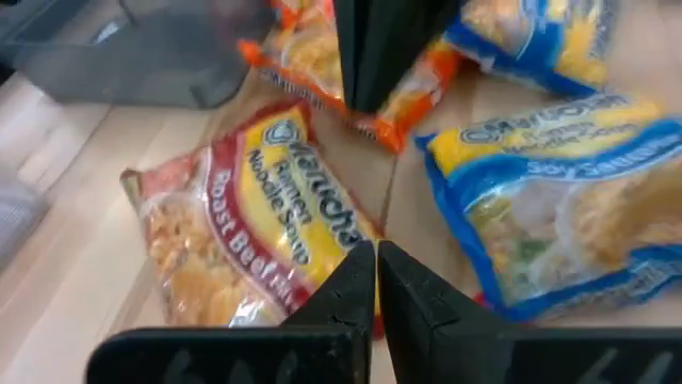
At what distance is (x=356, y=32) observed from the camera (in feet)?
0.444

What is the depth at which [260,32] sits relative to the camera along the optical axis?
0.282 meters

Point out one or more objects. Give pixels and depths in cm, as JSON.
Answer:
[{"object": "red roast-beef packet", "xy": [245, 224], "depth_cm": 16.3}]

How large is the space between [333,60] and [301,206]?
116mm

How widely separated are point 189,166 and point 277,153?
4.8 centimetres

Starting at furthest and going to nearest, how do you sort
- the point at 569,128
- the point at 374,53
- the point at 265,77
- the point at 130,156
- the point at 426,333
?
the point at 265,77
the point at 130,156
the point at 569,128
the point at 374,53
the point at 426,333

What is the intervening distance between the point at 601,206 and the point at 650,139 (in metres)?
0.052

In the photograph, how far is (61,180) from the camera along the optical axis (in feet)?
0.777

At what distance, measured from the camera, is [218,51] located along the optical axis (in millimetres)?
244

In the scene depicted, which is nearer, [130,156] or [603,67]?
[603,67]

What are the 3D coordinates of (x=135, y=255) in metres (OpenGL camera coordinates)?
(-0.121, -0.035, -0.200)

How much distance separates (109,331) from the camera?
0.178m

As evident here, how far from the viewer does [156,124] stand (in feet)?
0.842

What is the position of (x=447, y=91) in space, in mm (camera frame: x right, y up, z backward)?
(72, 73, -242)

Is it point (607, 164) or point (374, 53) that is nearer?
point (374, 53)

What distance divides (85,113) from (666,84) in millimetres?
420

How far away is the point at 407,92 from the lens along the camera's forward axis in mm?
218

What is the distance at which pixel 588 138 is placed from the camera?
16.9 centimetres
